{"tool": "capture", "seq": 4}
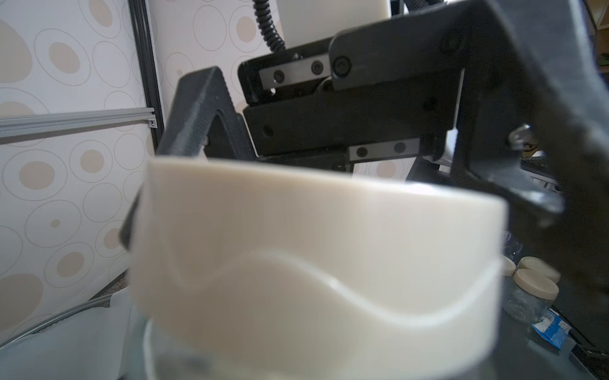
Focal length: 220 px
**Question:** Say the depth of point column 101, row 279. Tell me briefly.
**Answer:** Around 629 millimeters.

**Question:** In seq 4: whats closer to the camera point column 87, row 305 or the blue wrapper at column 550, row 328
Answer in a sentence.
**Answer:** Point column 87, row 305 is closest.

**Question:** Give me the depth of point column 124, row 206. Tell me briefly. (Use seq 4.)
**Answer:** Roughly 677 millimeters from the viewpoint.

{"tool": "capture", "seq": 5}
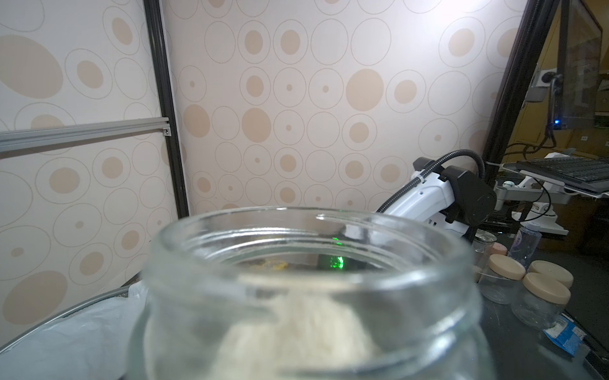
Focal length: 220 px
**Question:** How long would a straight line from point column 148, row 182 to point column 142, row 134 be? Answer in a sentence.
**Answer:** I get 146 millimeters.

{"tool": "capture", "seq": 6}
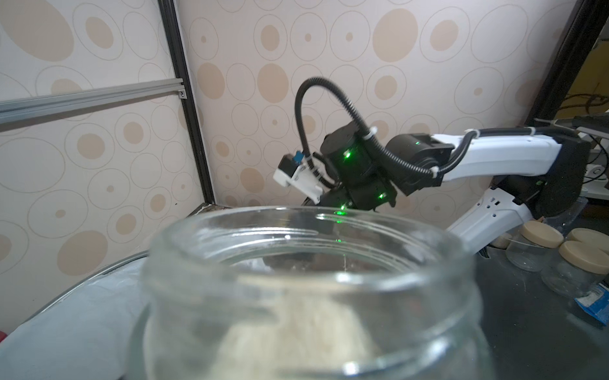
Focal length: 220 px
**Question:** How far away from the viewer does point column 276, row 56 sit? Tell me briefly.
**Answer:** About 645 millimeters.

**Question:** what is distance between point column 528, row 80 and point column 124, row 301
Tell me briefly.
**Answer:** Roughly 893 millimeters in a straight line.

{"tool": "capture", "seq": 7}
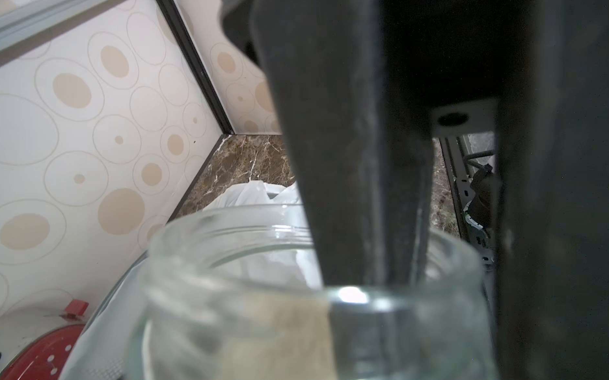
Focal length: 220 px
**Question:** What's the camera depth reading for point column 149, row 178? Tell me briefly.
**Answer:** Looks like 579 millimeters.

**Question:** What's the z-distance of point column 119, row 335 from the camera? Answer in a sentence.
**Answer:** It's roughly 192 millimeters from the lens.

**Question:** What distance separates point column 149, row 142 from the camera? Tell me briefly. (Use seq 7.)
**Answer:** Roughly 574 millimeters.

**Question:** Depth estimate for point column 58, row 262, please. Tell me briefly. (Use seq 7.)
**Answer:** 417 millimeters from the camera.

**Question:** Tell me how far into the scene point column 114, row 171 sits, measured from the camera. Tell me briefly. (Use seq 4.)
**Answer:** About 631 millimeters from the camera.

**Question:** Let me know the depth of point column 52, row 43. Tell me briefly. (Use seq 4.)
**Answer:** About 469 millimeters from the camera.

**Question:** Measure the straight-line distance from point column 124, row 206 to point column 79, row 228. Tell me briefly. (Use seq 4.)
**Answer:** ~126 millimeters

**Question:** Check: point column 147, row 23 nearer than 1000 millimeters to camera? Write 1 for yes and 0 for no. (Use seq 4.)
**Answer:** 1

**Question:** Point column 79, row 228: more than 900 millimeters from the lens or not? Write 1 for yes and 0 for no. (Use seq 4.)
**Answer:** 0

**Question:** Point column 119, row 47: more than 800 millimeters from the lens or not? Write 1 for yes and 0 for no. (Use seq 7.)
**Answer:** 0

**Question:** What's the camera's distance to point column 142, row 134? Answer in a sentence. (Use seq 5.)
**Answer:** The camera is 694 millimeters from point column 142, row 134.

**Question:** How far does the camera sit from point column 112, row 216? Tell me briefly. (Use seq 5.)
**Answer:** 632 millimeters or so.

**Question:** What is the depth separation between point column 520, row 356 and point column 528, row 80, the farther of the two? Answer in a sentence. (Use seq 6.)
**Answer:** Depth difference is 78 millimeters.

